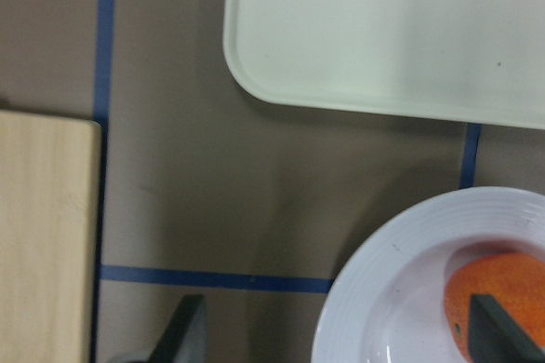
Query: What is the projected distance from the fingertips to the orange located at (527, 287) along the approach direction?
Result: 9.1 cm
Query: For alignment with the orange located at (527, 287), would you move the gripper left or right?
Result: Right
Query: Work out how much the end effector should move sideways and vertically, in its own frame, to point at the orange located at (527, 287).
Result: 12.2 cm right, then 3.3 cm down
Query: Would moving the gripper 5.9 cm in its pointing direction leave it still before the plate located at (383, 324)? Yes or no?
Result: Yes
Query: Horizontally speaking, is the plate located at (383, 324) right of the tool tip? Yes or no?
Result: Yes
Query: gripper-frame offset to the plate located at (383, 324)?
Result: 4.4 cm right, then 7.3 cm down, then 12.4 cm forward
